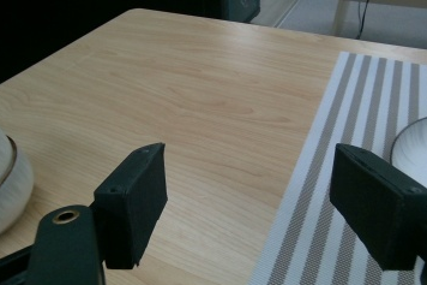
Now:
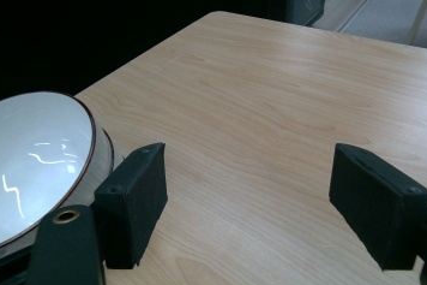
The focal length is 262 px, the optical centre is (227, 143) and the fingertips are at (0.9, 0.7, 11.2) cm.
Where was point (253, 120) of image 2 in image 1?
[156, 103]
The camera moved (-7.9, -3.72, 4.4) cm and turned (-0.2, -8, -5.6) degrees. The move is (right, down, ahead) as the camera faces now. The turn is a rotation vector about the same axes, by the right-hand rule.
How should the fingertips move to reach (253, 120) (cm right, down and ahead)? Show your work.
In image 1: (156, 103)
Lens distortion: small
Corrected for the turn = (156, 103) rotated by (0.2, 8, 5.6) degrees = (198, 98)
Parallax in x = 198 - 253 = -55 px
Pixels from centre = 198 - 227 = -29 px
Depth = (focal length * move right - pixels from centre * move ahead) / parallax = (262 * (-7.9) - (-29) * 4.4) / (-55) = (-2069.8 - (-127.6)) / (-55) = -1942.2 / (-55) = 35.3 cm
Right of the camera = (x - centre x) * depth / focal length = (253 - 227) * 35.3 / 262 = 3.5 cm
Down from the camera = (y - centre y) * depth / focal length = (120 - 143) * 35.3 / 262 = -3.1 cm
From the fingertips = (right, down, depth) - fingertips = (3.5, -3.1, 35.3) - (0.9, 0.7, 11.2) = (2.6, -3.8, 24.1) cm
Between the fingers? no
